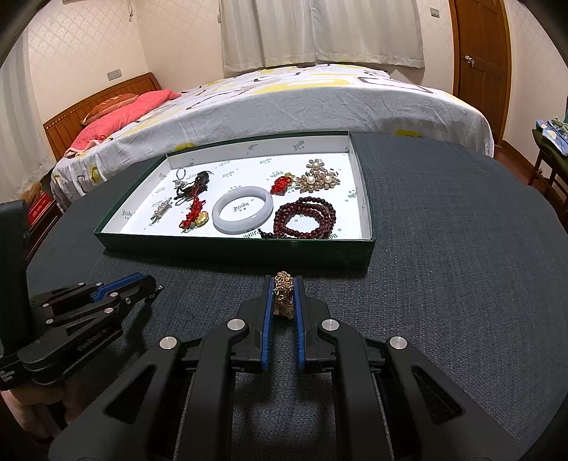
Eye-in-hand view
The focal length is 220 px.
Q1. Which one is deeper in the image, the gold brooch @ 283,296 or the surface at 305,163?
A1. surface at 305,163

Q2. How far is the surface at 158,245 located from the gold brooch @ 283,296 (millimeters)?
A2. 138

Q3. distance from camera to the surface at 236,45 (millimeters)?
A3. 1289

Q4. Tell me how far into the scene the surface at 337,211 sits, measured from the camera. (Unit: millimeters)
A4. 215

Q5. Could you tell me how far apart the surface at 436,346 and the surface at 435,150 really are (millimeters)?
A5. 365

